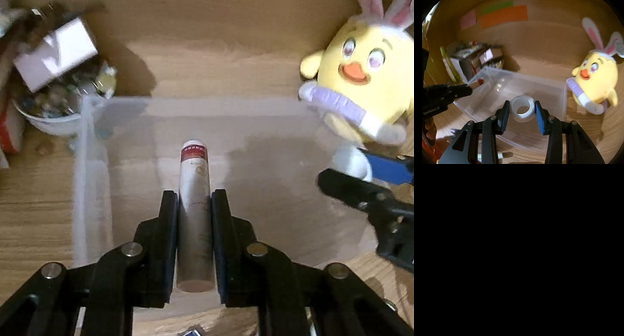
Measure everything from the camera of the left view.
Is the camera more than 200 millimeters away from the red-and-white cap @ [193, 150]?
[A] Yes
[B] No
B
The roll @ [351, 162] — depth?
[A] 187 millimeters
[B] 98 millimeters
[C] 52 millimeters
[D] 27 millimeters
A
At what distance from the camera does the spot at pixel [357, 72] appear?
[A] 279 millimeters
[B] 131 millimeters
A
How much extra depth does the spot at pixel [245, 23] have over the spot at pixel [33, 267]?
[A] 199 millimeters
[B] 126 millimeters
B
